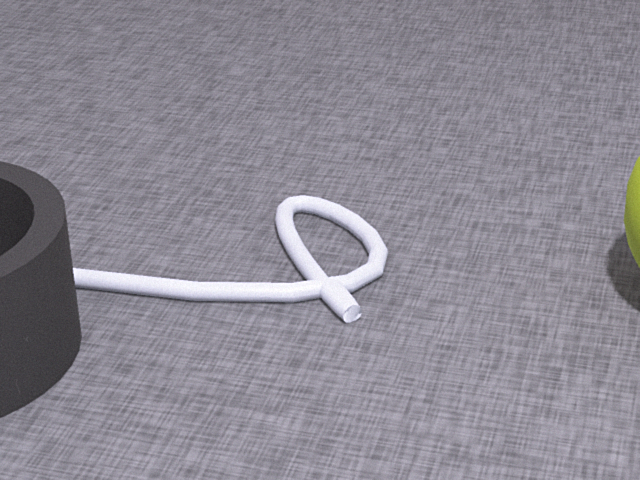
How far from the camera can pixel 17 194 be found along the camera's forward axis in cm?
46.1

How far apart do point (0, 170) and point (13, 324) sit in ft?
0.238

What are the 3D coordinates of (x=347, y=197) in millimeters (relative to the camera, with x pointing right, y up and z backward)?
(11, 17, -548)

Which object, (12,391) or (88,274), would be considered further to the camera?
(88,274)

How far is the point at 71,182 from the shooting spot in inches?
22.21

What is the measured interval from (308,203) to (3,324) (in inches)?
6.06

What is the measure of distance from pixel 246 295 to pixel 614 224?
14.7 cm

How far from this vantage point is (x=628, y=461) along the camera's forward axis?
403 mm

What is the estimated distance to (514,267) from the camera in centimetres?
49.9

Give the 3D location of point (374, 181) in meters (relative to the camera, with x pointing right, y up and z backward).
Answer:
(0.022, 0.024, -0.559)

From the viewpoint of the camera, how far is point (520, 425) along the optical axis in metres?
0.419

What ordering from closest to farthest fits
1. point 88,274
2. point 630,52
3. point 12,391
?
point 12,391, point 88,274, point 630,52

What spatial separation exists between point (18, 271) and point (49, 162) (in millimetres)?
174

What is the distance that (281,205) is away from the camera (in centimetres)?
53.0

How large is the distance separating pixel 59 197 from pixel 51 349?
5.1 cm

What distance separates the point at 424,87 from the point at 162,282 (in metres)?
0.207

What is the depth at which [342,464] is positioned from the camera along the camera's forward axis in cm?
40.5

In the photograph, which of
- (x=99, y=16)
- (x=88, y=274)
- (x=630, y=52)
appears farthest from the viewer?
(x=99, y=16)

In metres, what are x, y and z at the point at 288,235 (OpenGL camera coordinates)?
(-0.012, 0.002, -0.509)

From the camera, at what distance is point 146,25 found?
0.716 meters

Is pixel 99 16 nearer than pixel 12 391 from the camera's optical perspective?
No

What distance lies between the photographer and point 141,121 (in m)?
0.614

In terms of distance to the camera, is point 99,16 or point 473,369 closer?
point 473,369
